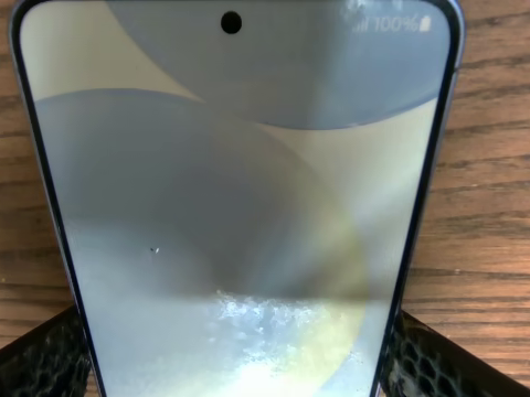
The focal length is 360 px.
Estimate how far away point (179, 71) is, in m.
0.061
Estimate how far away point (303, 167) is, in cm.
6.7
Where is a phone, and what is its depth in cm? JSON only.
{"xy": [237, 116], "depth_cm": 6.4}
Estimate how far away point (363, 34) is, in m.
0.059
